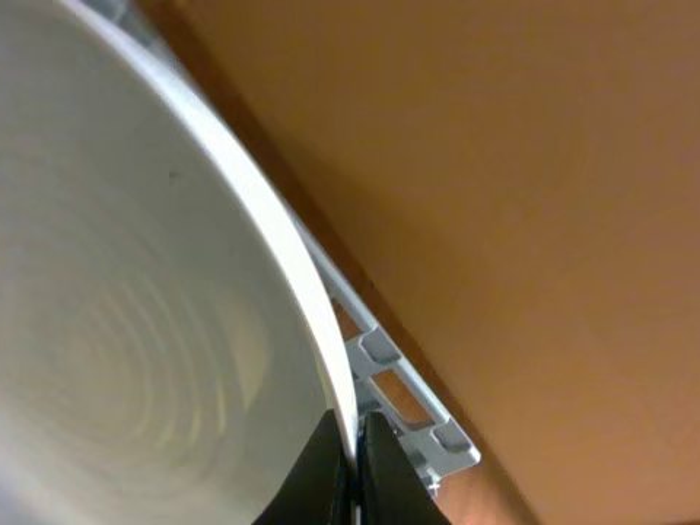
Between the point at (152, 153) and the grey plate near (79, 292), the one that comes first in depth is the point at (152, 153).
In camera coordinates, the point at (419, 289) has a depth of 49.8 cm.
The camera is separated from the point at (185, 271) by 11.3 cm.
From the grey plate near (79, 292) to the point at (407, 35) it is 34.9 cm.
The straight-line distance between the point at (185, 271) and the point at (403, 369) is 26.6 cm.
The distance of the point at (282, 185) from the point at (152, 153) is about 41.7 cm.
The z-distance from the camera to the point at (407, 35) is 39.0 cm.
